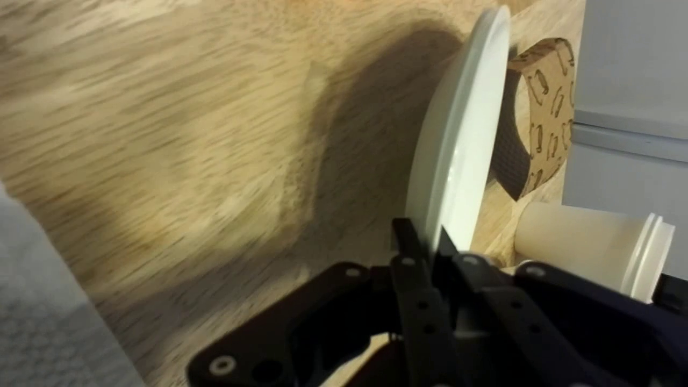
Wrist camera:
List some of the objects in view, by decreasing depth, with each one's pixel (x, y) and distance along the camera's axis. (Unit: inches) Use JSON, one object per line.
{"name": "white refrigerator", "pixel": [629, 151], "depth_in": 46.8}
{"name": "white plastic cup", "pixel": [622, 253], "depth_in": 13.3}
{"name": "white paper towel", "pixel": [51, 334], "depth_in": 4.6}

